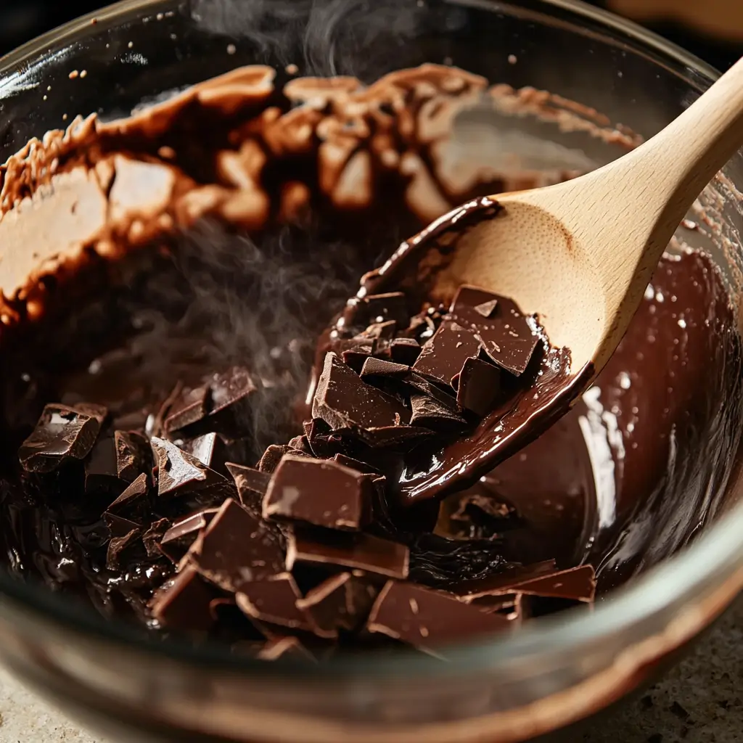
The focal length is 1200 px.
Is the chopped chocolate piece at 427,616 more distant from the camera than 0.6 m?
(A) Yes
(B) No
B
Check: the surface at 44,462 nearer than 0.2 m to camera?
(A) Yes
(B) No
B
Give an estimate of the distance between the surface at 64,625 and the chopped chocolate piece at 427,616.
(A) 0.049 m
(B) 0.086 m
B
Camera distance of the surface at 64,625?
(A) 0.239 m
(B) 0.116 m
A
Less than 0.5 m from the camera: is that where the surface at 334,594 is?
(A) Yes
(B) No
A
what depth is the surface at 324,567 at
(A) 0.301 m
(B) 0.205 m
A
